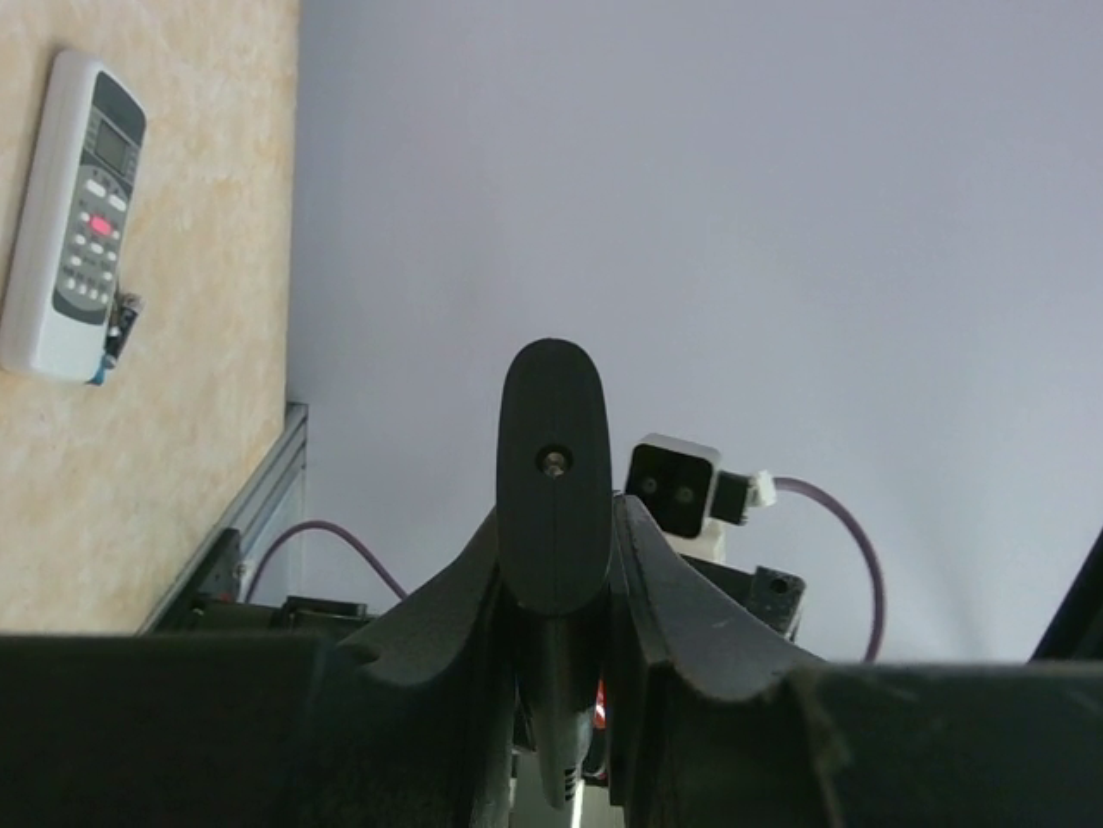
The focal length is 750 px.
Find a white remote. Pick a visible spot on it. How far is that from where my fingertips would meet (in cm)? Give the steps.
Where the fingertips would meet: pixel (570, 511), depth ≈ 14.9 cm
White remote: pixel (93, 121), depth ≈ 30.5 cm
Ahead = object depth - fingertip depth = 30.5 - 14.9 = 15.6 cm
Right of the fingertips ≈ -19.8 cm
Down from the fingertips ≈ -14.0 cm
Total distance = sqrt(ahead^2 + right^2 + down^2) = sqrt(15.6^2 + (-19.8)^2 + (-14.0)^2) = 28.8 cm
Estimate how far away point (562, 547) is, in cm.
9.1
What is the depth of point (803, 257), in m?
0.733
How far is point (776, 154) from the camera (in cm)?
69.1
